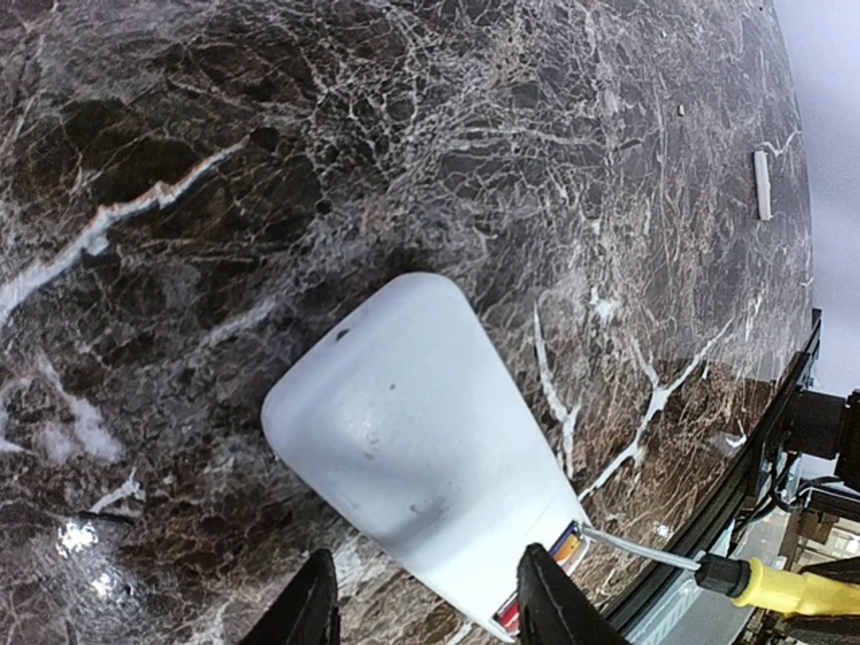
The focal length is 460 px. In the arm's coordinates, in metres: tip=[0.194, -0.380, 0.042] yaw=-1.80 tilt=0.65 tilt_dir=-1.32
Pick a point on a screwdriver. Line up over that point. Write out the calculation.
Screwdriver: pixel (750, 583)
Going straight down, the gripper lands at: (401, 544)
Offset right in the image ≈ 0.102 m
Offset up in the image ≈ -0.041 m
Image right, in the arm's axes = (cos(yaw), sin(yaw)) = (cos(-1.80), sin(-1.80)) = (-0.227, -0.974)
Image up, in the arm's axes = (-sin(yaw), cos(yaw)) = (0.974, -0.227)
Move = offset right × image right + offset up × image up = 0.102 × (-0.227, -0.974) + (-0.041) × (0.974, -0.227) = (-0.063, -0.090) m
Target = tip + move = (0.194, -0.380) + (-0.063, -0.090) = (0.131, -0.470) m
Distance to move = √((-0.063)² + (-0.090)²) = 0.110 m
Already lined up (within 0.02 m)? 0.110 ≥ 0.02, so no
